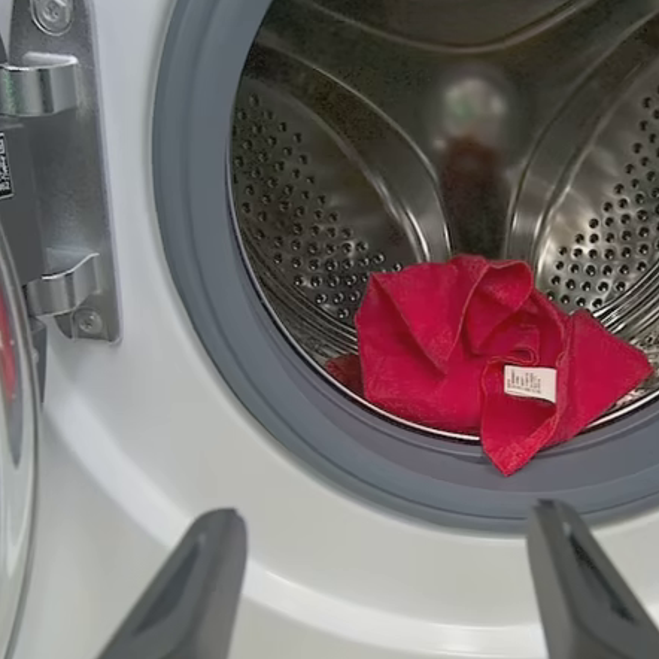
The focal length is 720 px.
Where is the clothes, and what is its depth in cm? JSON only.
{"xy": [492, 354], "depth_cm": 42.5}
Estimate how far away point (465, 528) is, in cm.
37.4
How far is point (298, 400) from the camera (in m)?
0.334
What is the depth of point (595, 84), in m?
0.551
